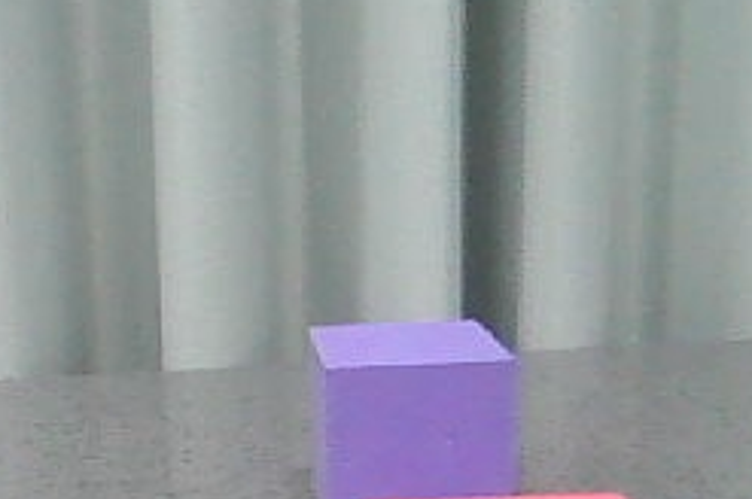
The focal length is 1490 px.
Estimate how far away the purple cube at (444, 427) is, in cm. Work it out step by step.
True span ≈ 6.5 cm
Edge pixels: (318, 433), (519, 425)
Span in pixels = √((519 - 318)² + (433 - 425)²) = 201 px
Depth = focal length × true span / span in pixels = 1490 × 6.5 / 201 = 48.2 cm
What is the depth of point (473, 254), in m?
0.749
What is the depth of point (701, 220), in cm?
75.1
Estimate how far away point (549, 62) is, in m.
0.703
